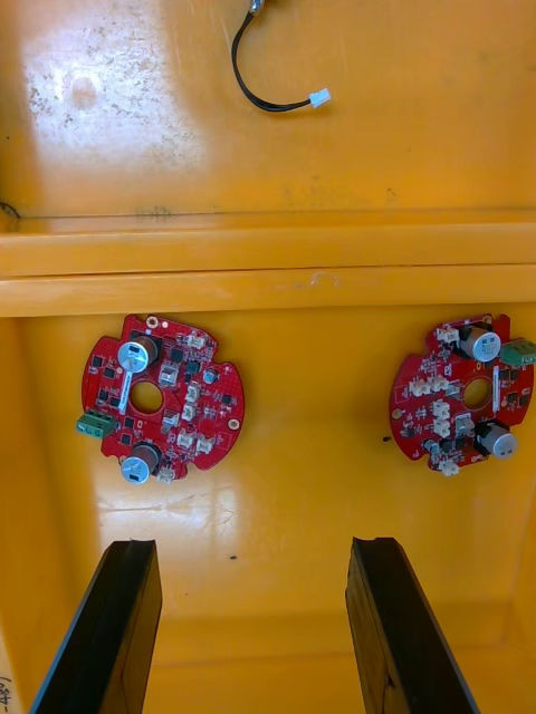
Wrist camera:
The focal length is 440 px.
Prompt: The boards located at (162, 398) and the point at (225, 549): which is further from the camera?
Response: the point at (225, 549)

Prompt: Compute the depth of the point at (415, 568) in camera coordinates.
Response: around 29.4 centimeters

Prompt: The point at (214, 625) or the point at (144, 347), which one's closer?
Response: the point at (144, 347)

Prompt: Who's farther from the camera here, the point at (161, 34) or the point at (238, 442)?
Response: the point at (238, 442)

